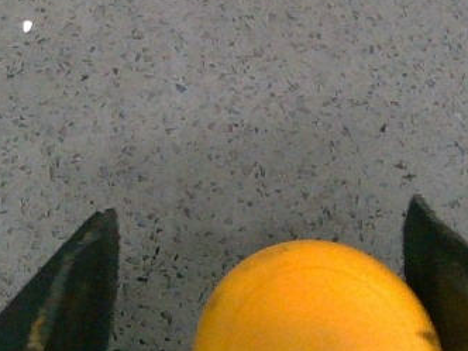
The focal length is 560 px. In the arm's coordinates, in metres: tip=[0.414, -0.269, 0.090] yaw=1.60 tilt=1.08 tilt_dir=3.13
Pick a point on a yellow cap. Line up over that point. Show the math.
Yellow cap: pixel (319, 336)
Spot straight below the gripper: (206, 302)
Offset right in the image ≈ 0.005 m
Offset up in the image ≈ -0.022 m
Image right, in the arm's axes = (cos(yaw), sin(yaw)) = (cos(1.60), sin(1.60)) = (-0.029, 1.000)
Image up, in the arm's axes = (-sin(yaw), cos(yaw)) = (-1.000, -0.029)
Move = offset right * image right + offset up * image up = 0.005 * (-0.029, 1.000) + (-0.022) * (-1.000, -0.029) = (0.022, 0.006) m
Goal = tip + move = (0.414, -0.269) + (0.022, 0.006) = (0.436, -0.263) m
Distance to move = sqrt(0.022^2 + 0.006^2) = 0.023 m
Lined up before the move (within 0.02 m)? 0.023 >= 0.02, so no
